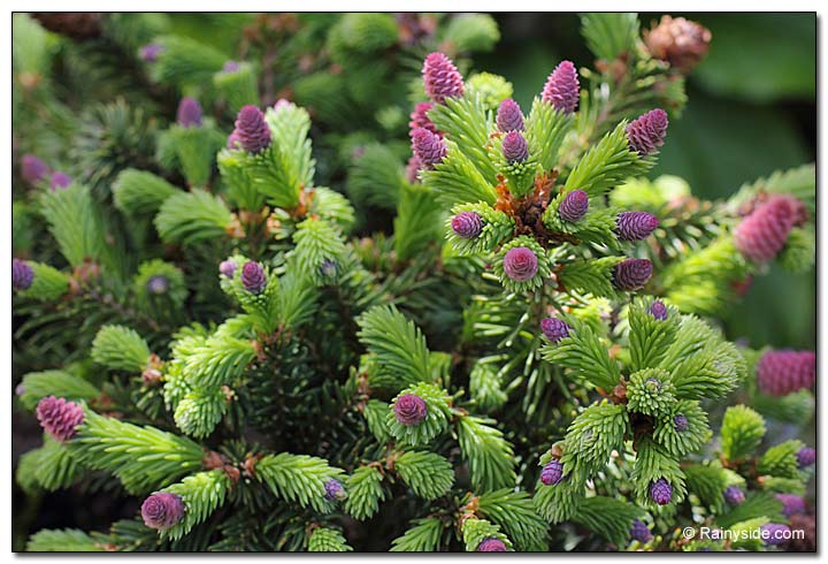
Q: Between the purple cone at x=786, y=372 and the dried brown cone at x=71, y=23, how far is it?
A: I'd say 36 centimetres.
Q: Checking: how far is the purple cone at x=786, y=372 from my camera right now?
A: Somewhere near 54 centimetres.
Q: Would the dried brown cone at x=71, y=23 be farther from the viewpoint than the spot at x=343, y=410? Answer yes or no.
A: Yes.
Q: Determine whether the spot at x=750, y=482 is positioned at a distance of less than 20 centimetres from the camera. Answer yes or no.
A: No.
Q: Need the closer of the spot at x=145, y=203 and the spot at x=565, y=337 to the camera.
A: The spot at x=565, y=337 sits closer.
